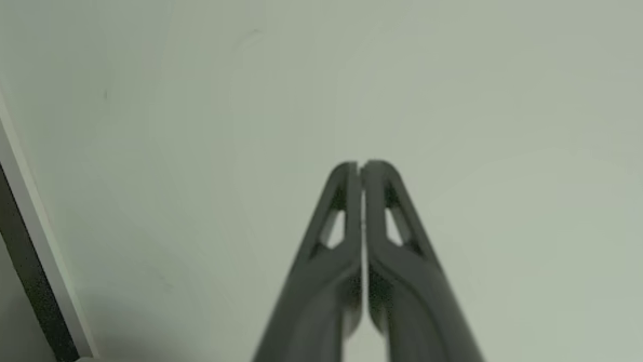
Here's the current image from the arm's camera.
Seen from the camera, the spot at column 549, row 276 lies at a depth of 730 millimetres.
In this image, the depth of the spot at column 137, row 252 is roughly 762 millimetres.
Out of the spot at column 428, row 184 and the spot at column 329, row 10, closest to the camera is the spot at column 329, row 10.
Measured from the camera, the farther of the spot at column 461, row 282 and the spot at column 378, row 16 is the spot at column 461, row 282.
